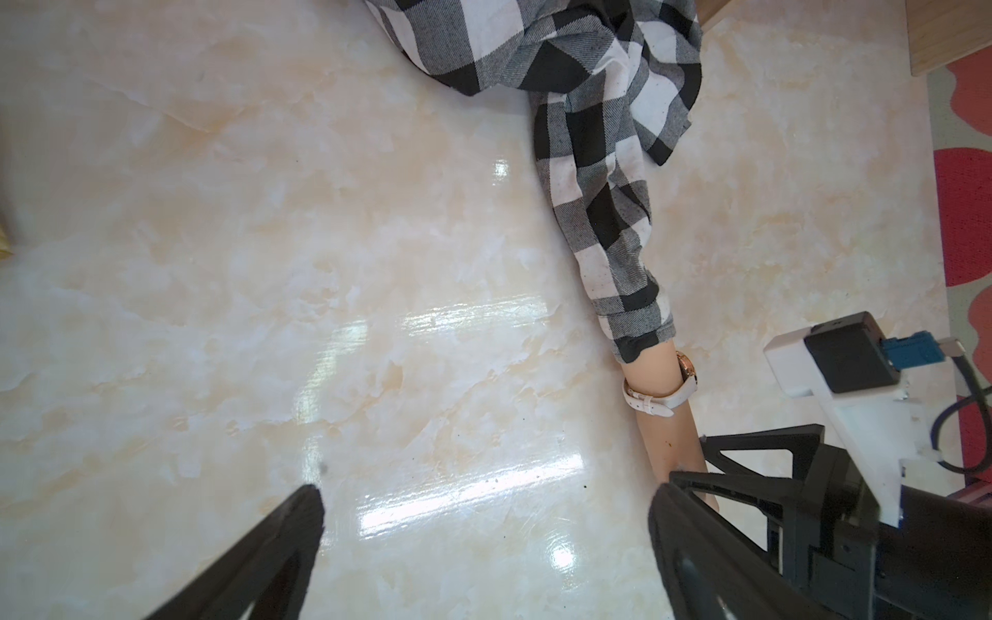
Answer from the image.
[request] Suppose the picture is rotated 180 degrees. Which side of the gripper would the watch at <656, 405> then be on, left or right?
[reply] Left.
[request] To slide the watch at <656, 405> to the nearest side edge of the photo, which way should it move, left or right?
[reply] Right.
